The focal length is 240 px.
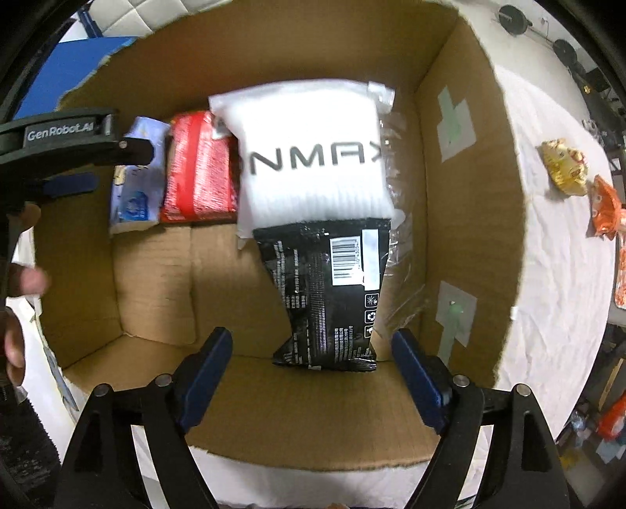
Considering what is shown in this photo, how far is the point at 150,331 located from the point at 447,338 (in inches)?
10.79

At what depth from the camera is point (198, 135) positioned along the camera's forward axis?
0.150 meters

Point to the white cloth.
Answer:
[548, 273]

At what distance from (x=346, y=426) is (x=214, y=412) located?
8.6 centimetres

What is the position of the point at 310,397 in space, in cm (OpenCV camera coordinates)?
(0.0, 9.2, 15.0)

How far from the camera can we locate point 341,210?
131 millimetres

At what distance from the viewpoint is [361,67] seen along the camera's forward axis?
13.2 centimetres

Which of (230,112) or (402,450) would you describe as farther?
(230,112)

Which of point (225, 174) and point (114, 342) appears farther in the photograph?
point (114, 342)

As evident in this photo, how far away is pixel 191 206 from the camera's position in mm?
160

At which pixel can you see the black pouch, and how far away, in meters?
(333, 294), 0.154 meters

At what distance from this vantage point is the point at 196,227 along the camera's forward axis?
19.4 centimetres

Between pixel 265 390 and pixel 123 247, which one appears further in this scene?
pixel 123 247

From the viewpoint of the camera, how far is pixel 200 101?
6.58 inches

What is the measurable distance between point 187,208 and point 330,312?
0.129 metres

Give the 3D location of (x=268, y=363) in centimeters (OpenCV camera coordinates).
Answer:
(-3.6, 8.5, 19.3)

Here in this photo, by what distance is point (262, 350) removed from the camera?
0.200 metres

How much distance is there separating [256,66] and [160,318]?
243 mm

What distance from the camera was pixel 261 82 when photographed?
15.2cm
